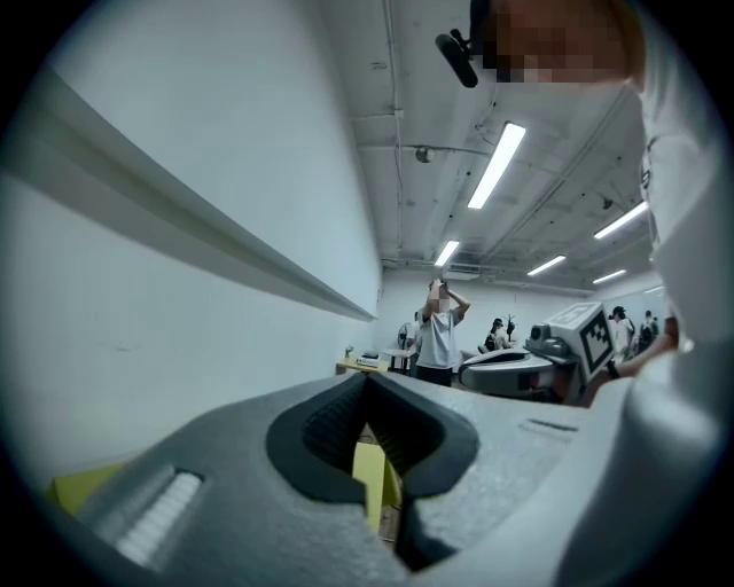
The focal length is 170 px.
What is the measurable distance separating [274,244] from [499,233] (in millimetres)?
4121

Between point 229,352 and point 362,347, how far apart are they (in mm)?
2859

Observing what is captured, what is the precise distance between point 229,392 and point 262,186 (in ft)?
2.734

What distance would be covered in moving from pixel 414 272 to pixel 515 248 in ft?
9.019

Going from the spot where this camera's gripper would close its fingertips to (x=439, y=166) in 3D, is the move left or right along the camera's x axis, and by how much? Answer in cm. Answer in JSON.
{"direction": "right", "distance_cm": 93.6}

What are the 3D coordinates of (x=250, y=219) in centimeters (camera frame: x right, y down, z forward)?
(-38.4, -23.3, 48.6)

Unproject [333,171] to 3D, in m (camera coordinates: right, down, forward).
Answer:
(-0.237, -0.838, 1.069)

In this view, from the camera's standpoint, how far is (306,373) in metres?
1.223

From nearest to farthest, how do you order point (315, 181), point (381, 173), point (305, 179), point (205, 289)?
point (205, 289) < point (305, 179) < point (315, 181) < point (381, 173)

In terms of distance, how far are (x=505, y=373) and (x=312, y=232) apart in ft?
3.228

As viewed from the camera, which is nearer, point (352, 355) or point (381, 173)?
point (381, 173)

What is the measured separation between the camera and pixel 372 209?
2.596 m

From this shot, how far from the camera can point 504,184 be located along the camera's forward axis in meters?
1.916

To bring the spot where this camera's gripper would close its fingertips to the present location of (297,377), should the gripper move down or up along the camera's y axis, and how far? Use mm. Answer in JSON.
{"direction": "down", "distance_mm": 568}

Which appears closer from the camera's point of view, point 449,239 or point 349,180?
point 349,180

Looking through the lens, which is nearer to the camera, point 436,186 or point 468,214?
point 436,186

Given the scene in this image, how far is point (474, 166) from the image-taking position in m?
1.768

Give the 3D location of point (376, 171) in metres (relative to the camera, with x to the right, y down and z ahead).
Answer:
(0.123, -1.478, 1.903)

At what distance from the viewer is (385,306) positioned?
4585 millimetres

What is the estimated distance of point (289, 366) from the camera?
3.314ft

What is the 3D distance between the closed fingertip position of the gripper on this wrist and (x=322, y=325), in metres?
1.460

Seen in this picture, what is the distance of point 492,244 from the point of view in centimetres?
347.6

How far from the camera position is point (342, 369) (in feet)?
6.940

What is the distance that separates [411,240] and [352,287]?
2434mm

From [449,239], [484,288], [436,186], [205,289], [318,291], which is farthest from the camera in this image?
[484,288]

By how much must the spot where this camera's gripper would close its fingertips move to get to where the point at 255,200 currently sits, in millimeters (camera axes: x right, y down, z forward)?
(-386, -359, 378)

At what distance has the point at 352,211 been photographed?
5.321 ft
